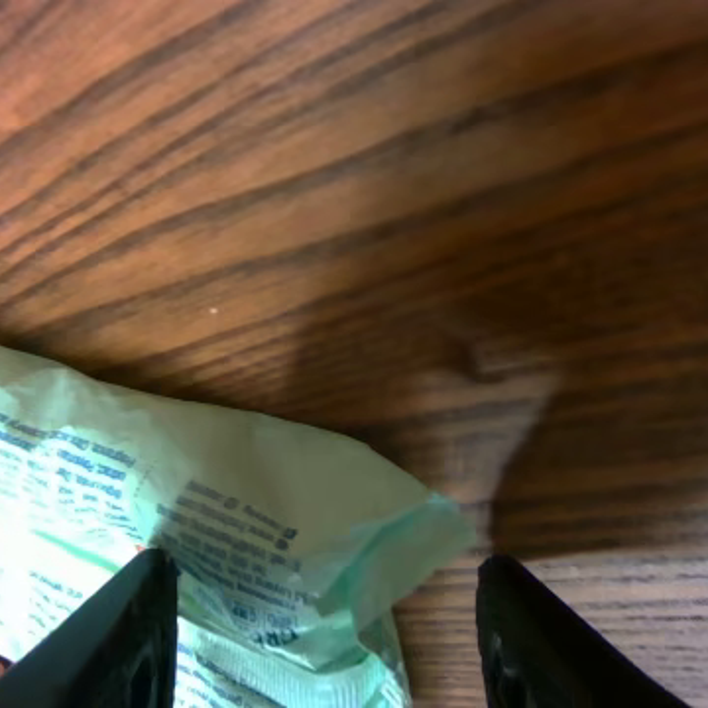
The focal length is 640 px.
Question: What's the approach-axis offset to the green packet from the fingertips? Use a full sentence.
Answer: The approach depth from the fingertips to the green packet is about 1.5 cm.

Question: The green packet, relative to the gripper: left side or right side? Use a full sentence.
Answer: To reach the green packet, the hand has to go left.

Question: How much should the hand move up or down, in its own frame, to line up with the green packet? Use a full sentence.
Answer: Looking through the wrist camera, the vertical separation between the gripper's forward line and the green packet is 0.9 cm up.

